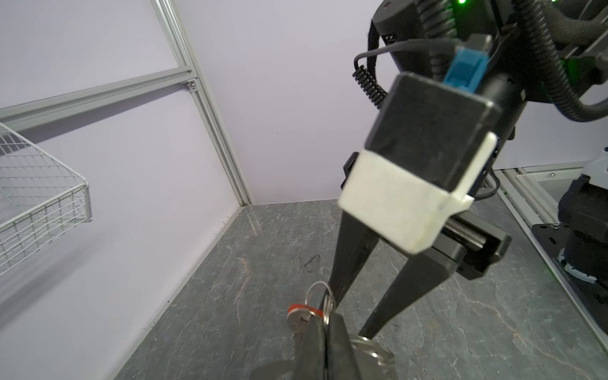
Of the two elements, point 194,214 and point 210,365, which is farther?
point 194,214

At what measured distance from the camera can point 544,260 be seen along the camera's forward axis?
38.2 cm

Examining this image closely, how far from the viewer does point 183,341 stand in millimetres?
451

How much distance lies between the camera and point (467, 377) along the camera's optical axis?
0.947 feet

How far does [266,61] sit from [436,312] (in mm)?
630

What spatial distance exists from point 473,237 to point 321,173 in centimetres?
61.4

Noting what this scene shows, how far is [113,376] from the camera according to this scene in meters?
0.434

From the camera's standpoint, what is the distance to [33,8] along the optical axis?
410 mm

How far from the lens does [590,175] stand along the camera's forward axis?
0.954ft

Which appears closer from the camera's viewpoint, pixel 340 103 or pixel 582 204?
pixel 582 204

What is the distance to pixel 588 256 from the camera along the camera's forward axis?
31.9cm

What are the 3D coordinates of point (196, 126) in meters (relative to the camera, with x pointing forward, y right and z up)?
(0.706, -0.298, 0.165)

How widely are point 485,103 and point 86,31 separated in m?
0.651

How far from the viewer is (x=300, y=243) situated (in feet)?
1.912

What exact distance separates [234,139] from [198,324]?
484 millimetres

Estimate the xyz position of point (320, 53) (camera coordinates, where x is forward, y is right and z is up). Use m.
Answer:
(0.588, 0.042, 0.307)

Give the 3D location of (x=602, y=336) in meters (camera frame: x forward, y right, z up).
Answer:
(0.282, 0.381, -0.175)

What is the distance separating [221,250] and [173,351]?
0.237m

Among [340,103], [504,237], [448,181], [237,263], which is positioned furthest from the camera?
[340,103]

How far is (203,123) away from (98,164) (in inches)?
11.84

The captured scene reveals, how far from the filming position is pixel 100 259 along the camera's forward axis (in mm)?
469

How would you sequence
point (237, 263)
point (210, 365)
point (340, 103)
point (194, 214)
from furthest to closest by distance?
point (194, 214)
point (340, 103)
point (237, 263)
point (210, 365)

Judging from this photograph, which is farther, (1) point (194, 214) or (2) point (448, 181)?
(1) point (194, 214)
